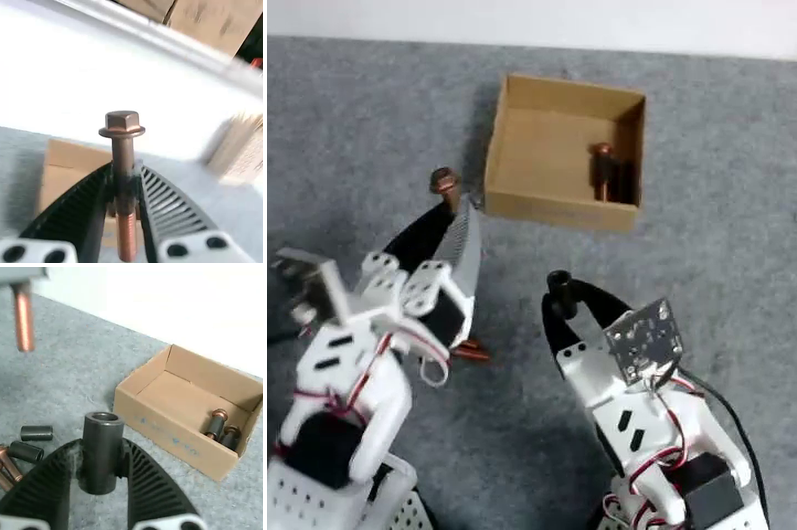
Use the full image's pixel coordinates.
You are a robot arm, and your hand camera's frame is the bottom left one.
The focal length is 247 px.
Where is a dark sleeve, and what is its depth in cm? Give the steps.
Pixel: (102, 450)
Endpoints: (95, 494), (106, 412)
Size in the image = √((106 − 95)² + (494 − 412)²) = 83 px
True size ≈ 3.9 cm
Distance from the camera = focal length × true size ÷ size in the image = 247 × 3.9 ÷ 83 = 11.6 cm
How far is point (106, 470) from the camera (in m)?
0.113
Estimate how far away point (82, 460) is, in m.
0.111
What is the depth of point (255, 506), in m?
0.258
